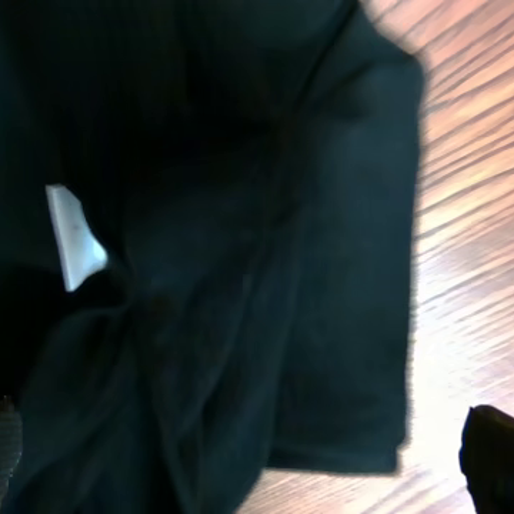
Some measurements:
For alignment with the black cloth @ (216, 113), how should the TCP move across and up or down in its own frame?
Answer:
The gripper should go 0.9 centimeters to the left and 4.7 centimeters up.
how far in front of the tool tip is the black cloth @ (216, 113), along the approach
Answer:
Around 9.2 centimeters to go.
